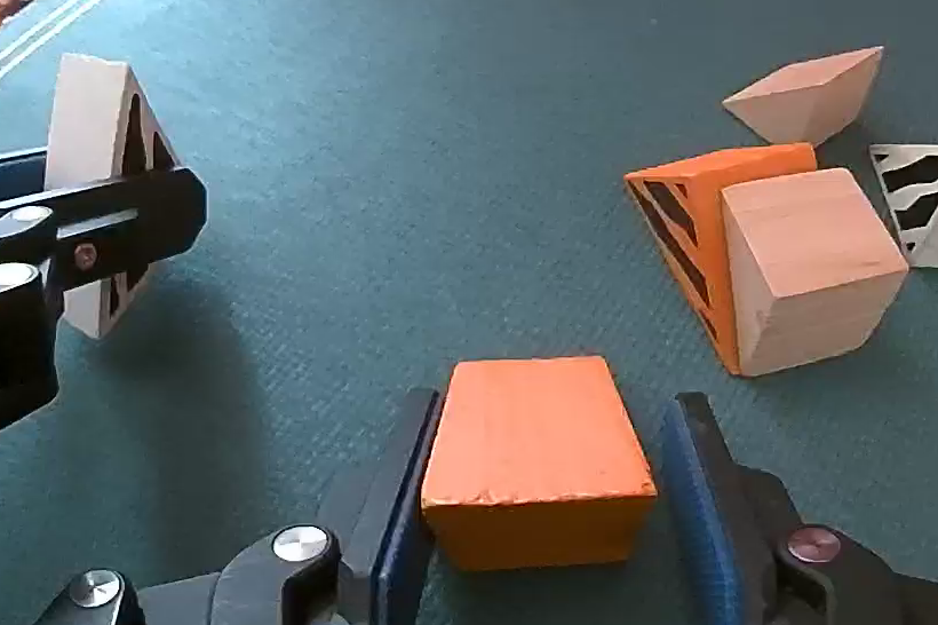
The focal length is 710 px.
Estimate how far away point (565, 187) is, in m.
0.171
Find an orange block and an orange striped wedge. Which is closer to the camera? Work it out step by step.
Orange block: at (539, 458), depth ≈ 9.6 cm
Orange striped wedge: at (688, 229), depth ≈ 14.0 cm
Comparison: 9.6 < 14.0
Answer: orange block
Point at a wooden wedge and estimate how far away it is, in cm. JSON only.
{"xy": [813, 97], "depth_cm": 15.9}
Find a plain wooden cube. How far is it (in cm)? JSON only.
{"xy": [813, 275], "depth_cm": 11.9}
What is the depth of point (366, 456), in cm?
12.6
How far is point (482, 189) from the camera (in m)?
0.172
